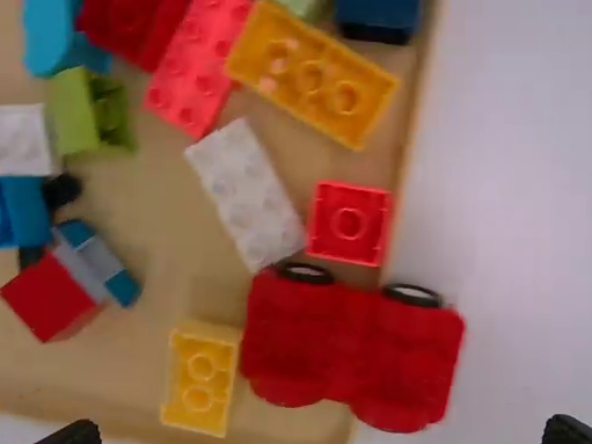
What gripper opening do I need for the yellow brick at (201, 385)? Roughly 3.2 centimeters
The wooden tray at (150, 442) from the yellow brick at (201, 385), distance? Roughly 5.6 centimeters
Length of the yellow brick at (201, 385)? Roughly 5.2 centimeters
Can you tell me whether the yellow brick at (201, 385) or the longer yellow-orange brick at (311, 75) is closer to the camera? The longer yellow-orange brick
